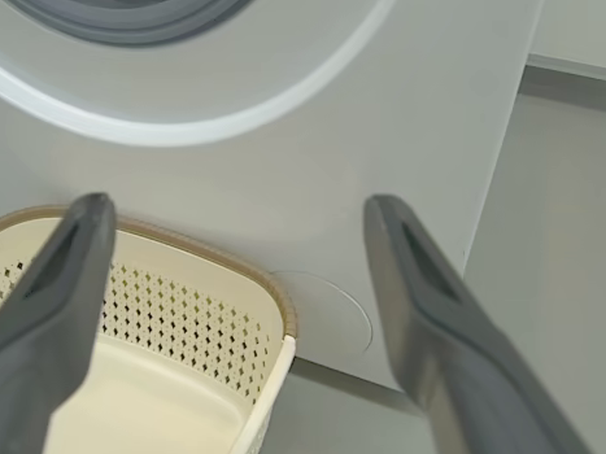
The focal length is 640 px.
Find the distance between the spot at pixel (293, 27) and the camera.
approx. 40.3 centimeters
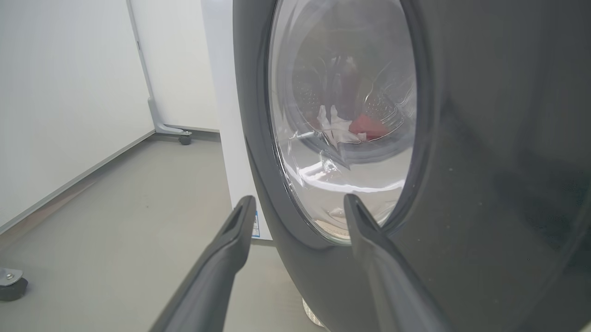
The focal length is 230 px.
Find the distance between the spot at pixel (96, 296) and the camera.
approx. 40.6 centimeters
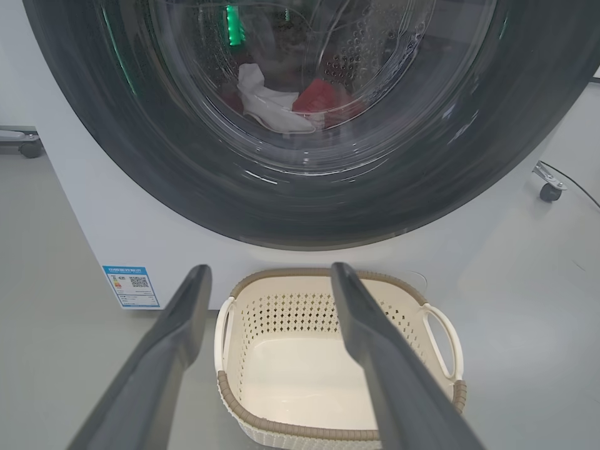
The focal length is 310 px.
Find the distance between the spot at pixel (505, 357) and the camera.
approx. 61.3 centimeters
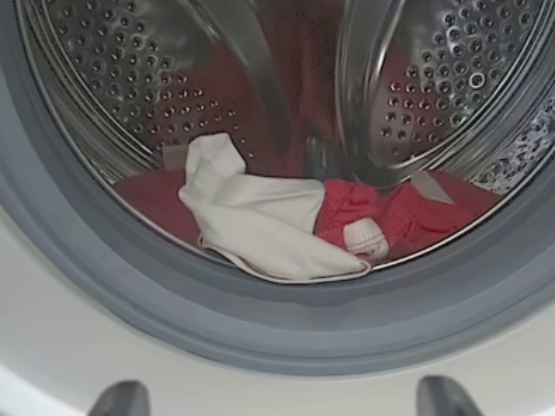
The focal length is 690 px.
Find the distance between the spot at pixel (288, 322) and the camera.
approx. 35.1 centimeters
